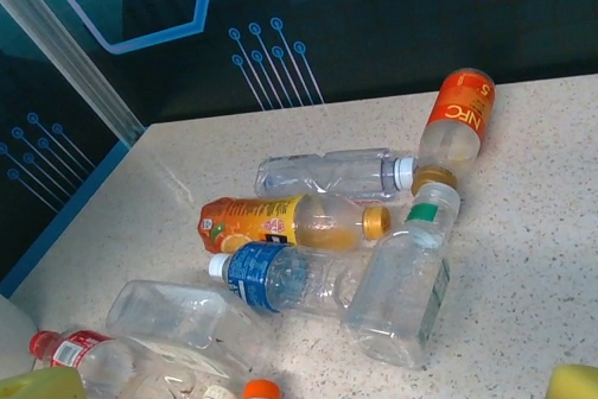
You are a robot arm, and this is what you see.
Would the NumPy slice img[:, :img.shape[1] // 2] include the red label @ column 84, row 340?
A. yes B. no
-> A
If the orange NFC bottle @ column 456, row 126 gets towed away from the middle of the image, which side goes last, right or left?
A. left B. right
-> A
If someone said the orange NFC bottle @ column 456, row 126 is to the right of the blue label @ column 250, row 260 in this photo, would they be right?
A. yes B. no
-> A
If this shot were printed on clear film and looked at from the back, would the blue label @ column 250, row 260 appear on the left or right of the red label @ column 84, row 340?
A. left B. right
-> A
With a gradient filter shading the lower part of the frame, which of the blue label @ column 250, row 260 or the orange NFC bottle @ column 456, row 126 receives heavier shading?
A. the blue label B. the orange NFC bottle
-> A
